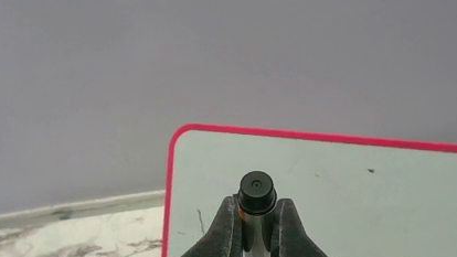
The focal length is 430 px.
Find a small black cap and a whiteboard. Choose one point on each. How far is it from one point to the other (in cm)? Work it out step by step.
Small black cap: pixel (255, 196), depth ~ 11.3 cm
Whiteboard: pixel (401, 211), depth ~ 31.5 cm
Offset in the image plane ~ 9.8 cm
Depth offset = 31.5 - 11.3 = 20.2 cm
Straight-line distance = sqrt(offset in the image plane**2 + depth offset**2) = sqrt(9.8**2 + 20.2**2) = 22.5 cm
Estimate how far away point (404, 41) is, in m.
0.56
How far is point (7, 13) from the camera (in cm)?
53.6
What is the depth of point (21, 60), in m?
0.57
